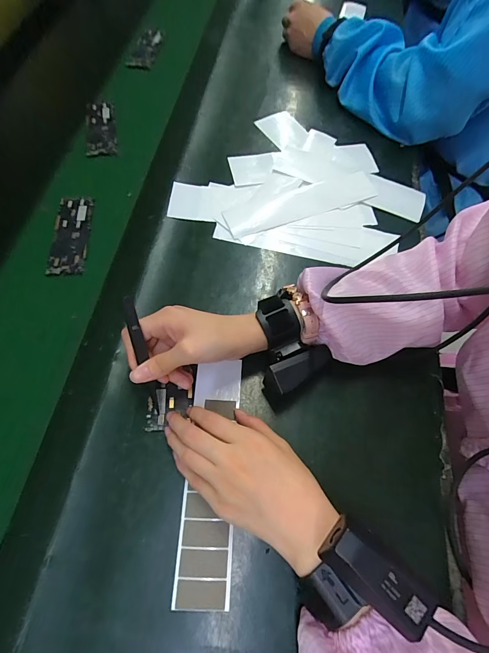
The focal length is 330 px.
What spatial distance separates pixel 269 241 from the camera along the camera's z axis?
42.6cm

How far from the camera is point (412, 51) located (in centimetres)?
44.4

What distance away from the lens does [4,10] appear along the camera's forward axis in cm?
133.3

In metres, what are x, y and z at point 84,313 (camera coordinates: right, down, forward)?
(-0.177, -0.014, 0.368)

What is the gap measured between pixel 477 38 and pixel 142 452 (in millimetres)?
572

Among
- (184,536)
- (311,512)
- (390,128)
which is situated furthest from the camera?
(390,128)

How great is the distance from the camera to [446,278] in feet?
0.98

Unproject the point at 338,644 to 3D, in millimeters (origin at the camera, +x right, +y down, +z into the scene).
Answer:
(64, 219, 208)

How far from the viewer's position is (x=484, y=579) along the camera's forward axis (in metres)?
0.23

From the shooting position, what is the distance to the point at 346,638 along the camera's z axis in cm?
20.6

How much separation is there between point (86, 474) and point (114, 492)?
0.03 meters

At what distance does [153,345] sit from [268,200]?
0.26 meters

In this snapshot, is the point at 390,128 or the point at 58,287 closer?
the point at 58,287

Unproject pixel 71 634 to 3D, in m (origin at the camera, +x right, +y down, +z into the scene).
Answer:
(-0.132, 0.236, 0.239)

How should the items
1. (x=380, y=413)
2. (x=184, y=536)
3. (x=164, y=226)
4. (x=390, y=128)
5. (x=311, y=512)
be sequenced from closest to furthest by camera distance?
(x=311, y=512), (x=184, y=536), (x=380, y=413), (x=164, y=226), (x=390, y=128)

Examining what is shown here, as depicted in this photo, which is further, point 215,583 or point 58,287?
point 58,287

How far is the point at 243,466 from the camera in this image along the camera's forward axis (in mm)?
255

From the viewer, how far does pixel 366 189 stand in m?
0.46

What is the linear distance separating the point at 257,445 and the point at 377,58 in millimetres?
549

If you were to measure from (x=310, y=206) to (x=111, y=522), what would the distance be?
0.43m

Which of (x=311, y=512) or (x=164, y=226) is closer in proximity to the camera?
(x=311, y=512)

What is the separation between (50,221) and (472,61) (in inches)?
21.81

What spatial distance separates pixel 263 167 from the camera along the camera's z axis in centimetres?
48.4
